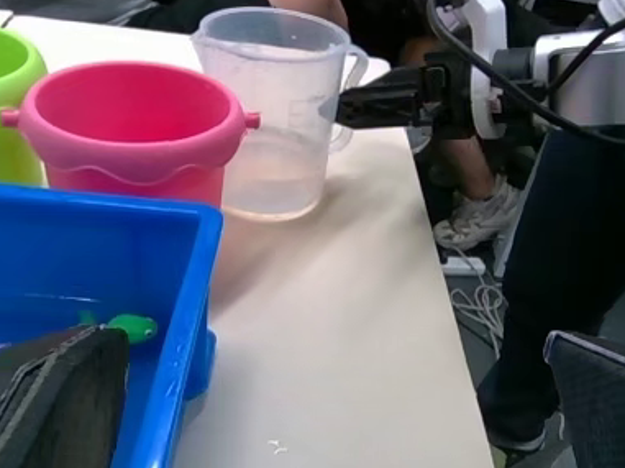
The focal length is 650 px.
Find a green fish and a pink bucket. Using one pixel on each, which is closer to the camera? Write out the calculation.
Green fish: at (141, 330), depth ~ 30.5 cm
Pink bucket: at (123, 128), depth ~ 38.3 cm
Comparison: 30.5 < 38.3
Closer: green fish
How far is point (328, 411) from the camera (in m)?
0.31
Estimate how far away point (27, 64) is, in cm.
34.6
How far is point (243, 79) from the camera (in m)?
0.38
